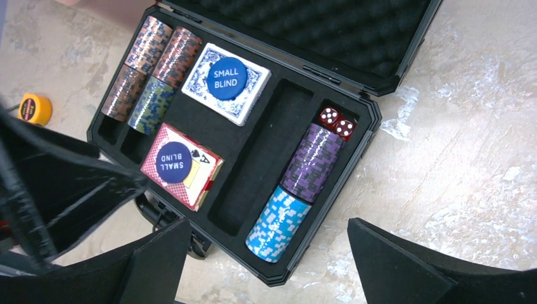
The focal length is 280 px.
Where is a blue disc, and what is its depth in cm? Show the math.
Position in the image: (228, 75)
Edge pixels: (220, 100), (233, 58)
Span in the image = √((233 − 220)² + (100 − 58)²) = 44 px
True span ≈ 4.8 cm
Distance from the camera = focal length × true span ÷ span in the image = 280 × 4.8 ÷ 44 = 30.5 cm
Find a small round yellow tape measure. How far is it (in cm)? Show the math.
Position in the image: (36, 107)
Edge pixels: (20, 105), (50, 113)
Span in the image = √((50 − 20)² + (113 − 105)²) = 31 px
True span ≈ 5.6 cm
Distance from the camera = focal length × true span ÷ span in the image = 280 × 5.6 ÷ 31 = 50.6 cm
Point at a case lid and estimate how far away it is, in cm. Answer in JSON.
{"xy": [354, 39], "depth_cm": 25.7}
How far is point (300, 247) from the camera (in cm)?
26.6
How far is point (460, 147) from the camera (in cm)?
27.6
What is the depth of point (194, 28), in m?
0.333
